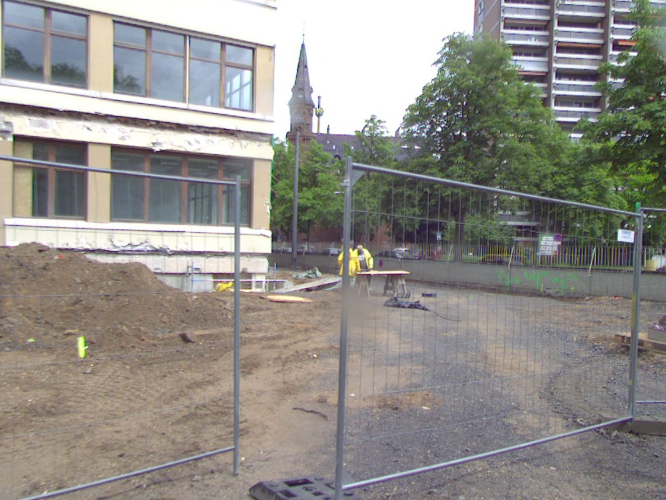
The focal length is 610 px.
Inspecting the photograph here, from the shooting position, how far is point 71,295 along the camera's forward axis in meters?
11.0

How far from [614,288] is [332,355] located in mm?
14624

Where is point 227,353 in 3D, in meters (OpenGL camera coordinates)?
(-1.47, -1.39, -8.59)

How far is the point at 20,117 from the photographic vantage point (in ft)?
65.8

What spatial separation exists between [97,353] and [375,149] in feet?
114

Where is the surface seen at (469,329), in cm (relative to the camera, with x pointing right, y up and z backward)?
(276, -155, -1217)

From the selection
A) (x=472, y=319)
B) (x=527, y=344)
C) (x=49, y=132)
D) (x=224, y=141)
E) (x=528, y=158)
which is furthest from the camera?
(x=528, y=158)

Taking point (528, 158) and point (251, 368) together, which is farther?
point (528, 158)

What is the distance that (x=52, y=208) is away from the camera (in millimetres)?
20803

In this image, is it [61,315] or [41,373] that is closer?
[41,373]

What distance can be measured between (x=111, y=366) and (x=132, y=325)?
10.9ft

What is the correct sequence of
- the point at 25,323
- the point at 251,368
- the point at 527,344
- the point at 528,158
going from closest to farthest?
1. the point at 251,368
2. the point at 25,323
3. the point at 527,344
4. the point at 528,158

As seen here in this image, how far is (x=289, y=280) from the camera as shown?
80.4 ft

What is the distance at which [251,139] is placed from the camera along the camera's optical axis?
23.6 m

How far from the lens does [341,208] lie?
41.1 metres

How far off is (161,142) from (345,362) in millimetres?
15825

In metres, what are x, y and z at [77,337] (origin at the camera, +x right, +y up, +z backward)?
(-3.85, -1.28, -9.40)

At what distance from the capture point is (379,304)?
17161 mm

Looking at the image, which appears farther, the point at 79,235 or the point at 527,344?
the point at 79,235

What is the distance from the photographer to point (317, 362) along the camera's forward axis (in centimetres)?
828

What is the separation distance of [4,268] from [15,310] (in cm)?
136

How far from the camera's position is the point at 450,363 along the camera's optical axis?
8.44m

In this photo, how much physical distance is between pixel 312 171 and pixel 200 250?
29564mm
